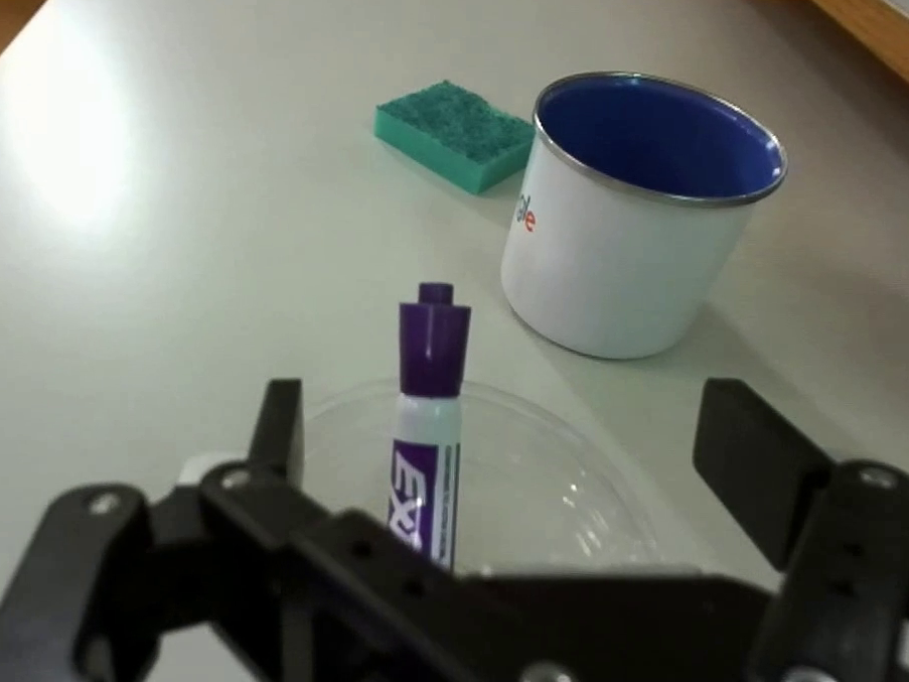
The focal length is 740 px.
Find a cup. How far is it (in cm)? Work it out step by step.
Position in the image: (655, 164)
Endpoints: (613, 358), (672, 82)
Size in pixels = sqrt((672 - 613)**2 + (358 - 82)**2) = 282 px
Physical size ~ 12.9 cm
Depth = focal length * physical size / size in pixels = 740 * 12.9 / 282 = 33.9 cm
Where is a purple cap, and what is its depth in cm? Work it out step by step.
Position in the image: (431, 320)
Endpoints: (435, 283), (435, 397)
Size in pixels = 397 - 283 = 114 px
Physical size ~ 2.9 cm
Depth = focal length * physical size / size in pixels = 740 * 2.9 / 114 = 18.8 cm
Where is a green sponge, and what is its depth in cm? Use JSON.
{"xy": [440, 124], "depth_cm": 43.9}
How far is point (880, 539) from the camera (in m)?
0.093
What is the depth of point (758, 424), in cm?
13.5
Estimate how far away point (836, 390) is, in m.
0.335
